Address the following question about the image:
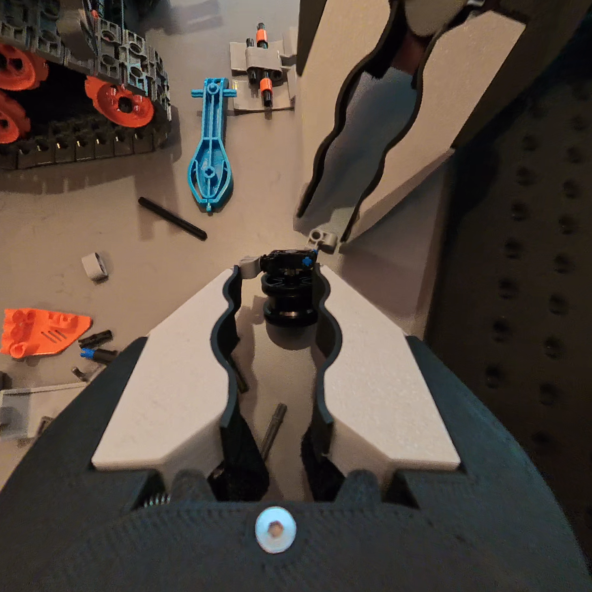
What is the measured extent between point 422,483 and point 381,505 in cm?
1.2

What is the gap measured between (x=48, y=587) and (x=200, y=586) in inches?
0.80

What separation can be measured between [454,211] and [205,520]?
0.604ft

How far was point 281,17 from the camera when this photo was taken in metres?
0.24

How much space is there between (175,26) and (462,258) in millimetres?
250

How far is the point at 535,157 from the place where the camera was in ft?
0.61

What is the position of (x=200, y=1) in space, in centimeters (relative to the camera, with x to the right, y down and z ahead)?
(-7.0, -21.3, 23.9)

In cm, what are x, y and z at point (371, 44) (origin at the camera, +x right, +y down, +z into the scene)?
(2.9, -9.6, 13.0)

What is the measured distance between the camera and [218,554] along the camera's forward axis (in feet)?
0.15

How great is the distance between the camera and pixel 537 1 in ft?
0.37

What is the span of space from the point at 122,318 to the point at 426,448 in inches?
6.49

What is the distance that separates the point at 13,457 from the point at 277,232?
18.0 cm

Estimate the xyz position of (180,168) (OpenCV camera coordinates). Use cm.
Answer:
(-7.3, -7.9, 20.1)

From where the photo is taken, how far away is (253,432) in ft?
0.53

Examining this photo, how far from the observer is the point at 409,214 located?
0.20 metres

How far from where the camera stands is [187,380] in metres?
0.08

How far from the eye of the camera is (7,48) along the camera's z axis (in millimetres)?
150

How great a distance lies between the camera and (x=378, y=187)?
0.15 m
